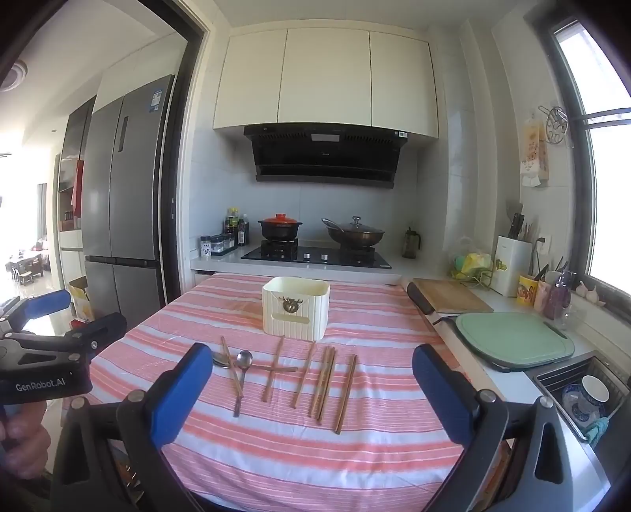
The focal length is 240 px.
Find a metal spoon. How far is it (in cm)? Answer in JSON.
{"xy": [244, 358], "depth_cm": 47.9}
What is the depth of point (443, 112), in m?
0.925
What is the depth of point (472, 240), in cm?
99.8
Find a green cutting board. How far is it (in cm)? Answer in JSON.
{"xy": [511, 340], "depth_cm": 43.3}
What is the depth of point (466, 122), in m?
0.888
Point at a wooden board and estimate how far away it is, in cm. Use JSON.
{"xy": [445, 295], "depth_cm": 73.5}
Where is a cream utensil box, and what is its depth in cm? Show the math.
Pixel: (294, 303)
Endpoints: (262, 306), (327, 310)
Size in pixels = √((327 − 262)² + (310 − 306)²) = 65 px
Physical size ≈ 16.3 cm
Depth = focal length × physical size ÷ size in pixels = 240 × 16.3 ÷ 65 = 60.2 cm
